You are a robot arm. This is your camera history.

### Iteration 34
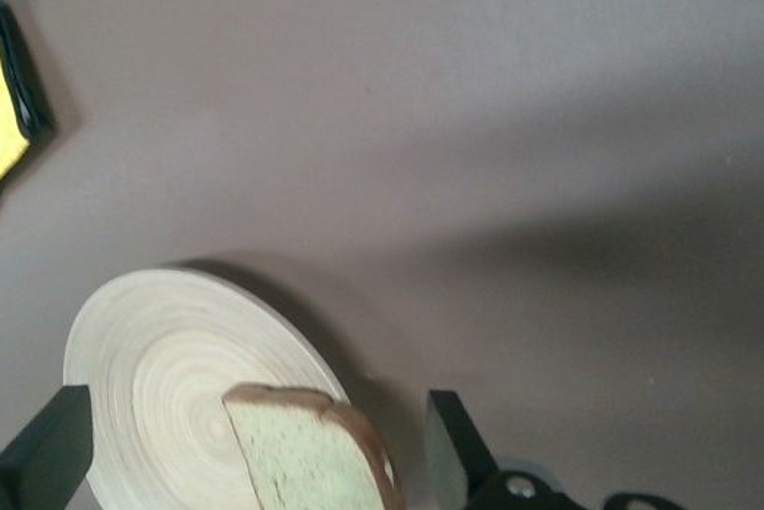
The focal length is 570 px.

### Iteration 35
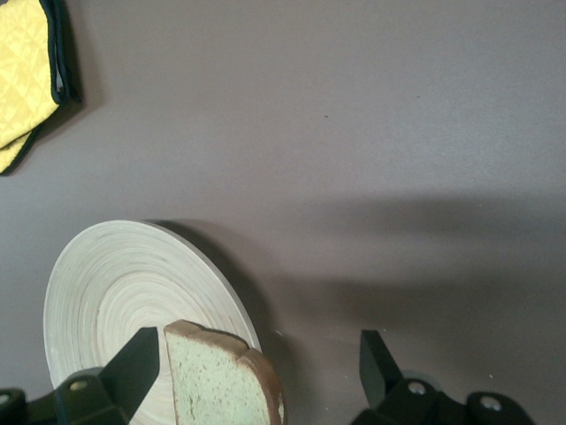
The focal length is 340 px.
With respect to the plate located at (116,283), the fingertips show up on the right side of the frame.
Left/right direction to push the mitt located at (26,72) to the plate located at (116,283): right.
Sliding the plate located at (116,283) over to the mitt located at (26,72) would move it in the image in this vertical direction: up.
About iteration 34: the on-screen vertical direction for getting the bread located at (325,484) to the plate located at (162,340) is up
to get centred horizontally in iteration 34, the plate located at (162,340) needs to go right.
